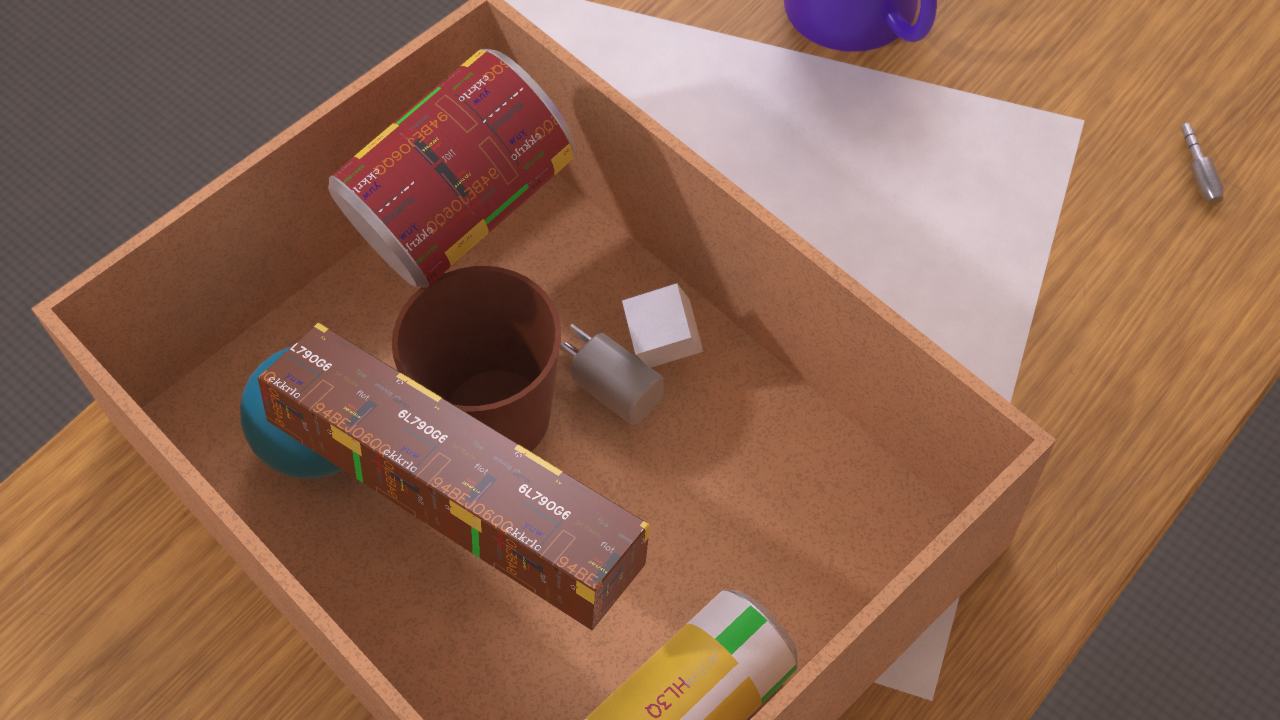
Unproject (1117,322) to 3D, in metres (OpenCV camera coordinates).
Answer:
(0.272, -0.021, 0.879)

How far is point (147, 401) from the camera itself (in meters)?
0.87

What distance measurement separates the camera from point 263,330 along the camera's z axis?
89.1 centimetres

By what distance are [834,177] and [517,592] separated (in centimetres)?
32.3

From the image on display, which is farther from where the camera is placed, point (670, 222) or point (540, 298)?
point (670, 222)

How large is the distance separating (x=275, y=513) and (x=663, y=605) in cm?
21.6

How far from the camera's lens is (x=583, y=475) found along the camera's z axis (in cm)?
83.8

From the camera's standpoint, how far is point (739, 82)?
3.203 ft

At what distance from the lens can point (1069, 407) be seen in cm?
85.2

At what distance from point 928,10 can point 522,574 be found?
43.1 centimetres

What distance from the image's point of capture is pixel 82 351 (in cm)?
75.0

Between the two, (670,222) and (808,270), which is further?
(670,222)

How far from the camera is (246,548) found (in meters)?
0.70

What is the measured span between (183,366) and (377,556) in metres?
0.17

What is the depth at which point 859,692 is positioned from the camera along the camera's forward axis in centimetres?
76.5

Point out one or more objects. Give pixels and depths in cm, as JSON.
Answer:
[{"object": "plug", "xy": [1203, 169], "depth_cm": 91.5}, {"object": "cube", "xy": [662, 325], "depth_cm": 81.8}]

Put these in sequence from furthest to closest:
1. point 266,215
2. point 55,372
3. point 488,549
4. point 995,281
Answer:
point 55,372
point 995,281
point 266,215
point 488,549

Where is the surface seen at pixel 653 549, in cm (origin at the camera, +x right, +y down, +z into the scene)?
(0.7, 10.0, 81.4)
